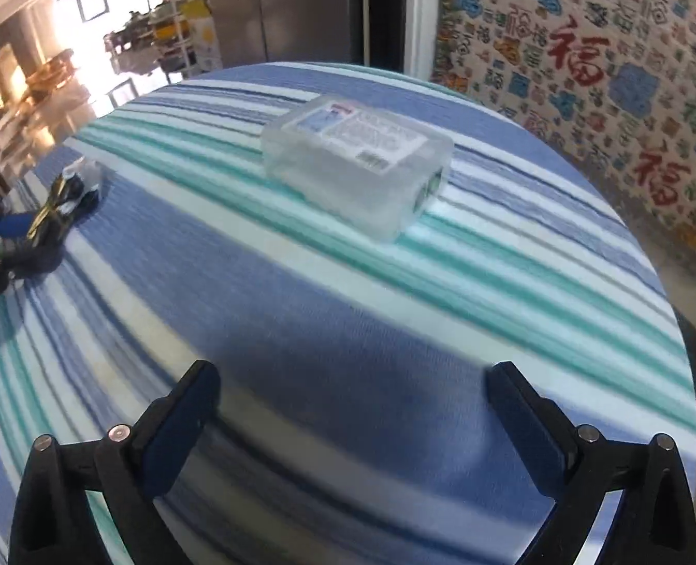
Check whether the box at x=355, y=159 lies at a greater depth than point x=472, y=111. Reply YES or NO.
NO
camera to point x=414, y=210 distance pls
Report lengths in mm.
Around 134 millimeters.
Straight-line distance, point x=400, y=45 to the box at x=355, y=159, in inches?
They're about 24.0 inches apart.
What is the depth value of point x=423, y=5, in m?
Maybe 0.436 meters.
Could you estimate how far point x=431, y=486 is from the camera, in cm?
It's about 8.4 centimeters away.
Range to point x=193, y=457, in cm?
That's 9.0 centimeters.
